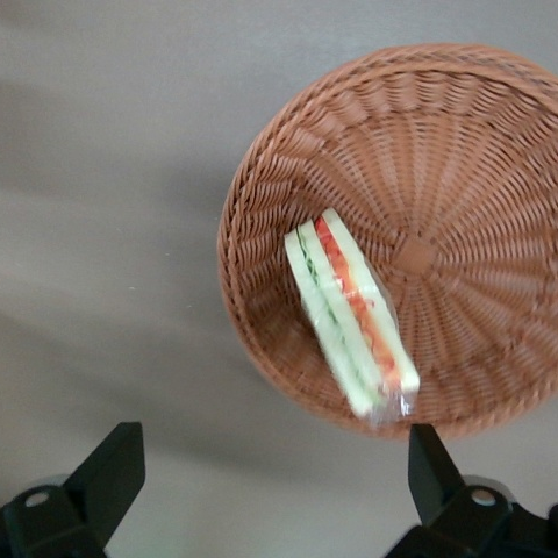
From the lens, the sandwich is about 299 mm away.
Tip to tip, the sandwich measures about 158 mm.
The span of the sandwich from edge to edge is 52 mm.
